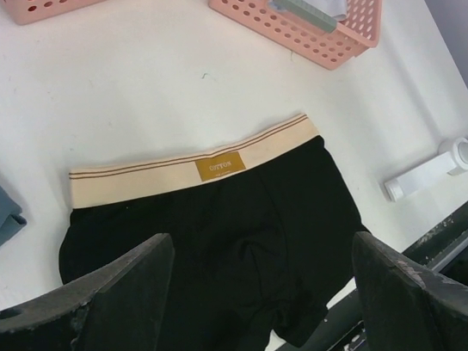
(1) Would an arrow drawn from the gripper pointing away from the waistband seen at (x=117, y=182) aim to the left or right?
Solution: right
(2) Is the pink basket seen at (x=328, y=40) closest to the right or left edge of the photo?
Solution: right
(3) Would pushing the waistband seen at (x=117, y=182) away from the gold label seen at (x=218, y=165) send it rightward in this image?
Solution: no
